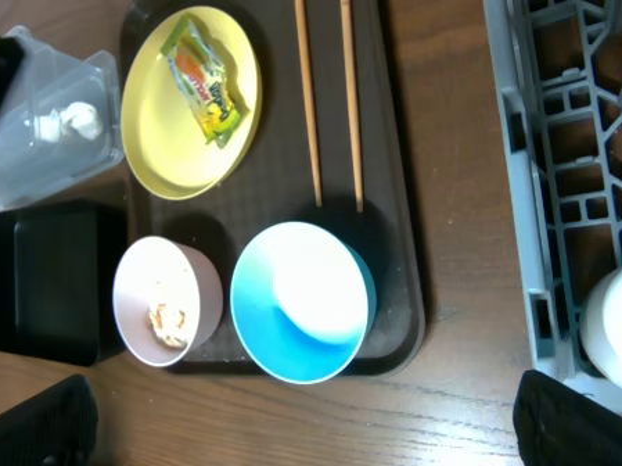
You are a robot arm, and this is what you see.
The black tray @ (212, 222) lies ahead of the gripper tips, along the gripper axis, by 33.7 centimetres.
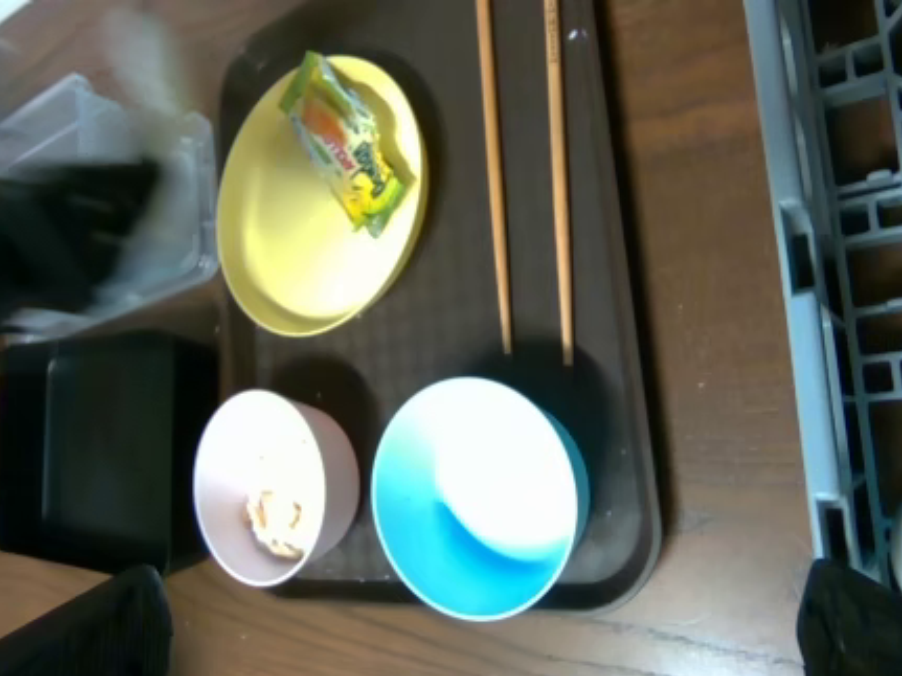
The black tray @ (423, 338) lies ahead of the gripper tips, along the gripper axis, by 31.4 centimetres.
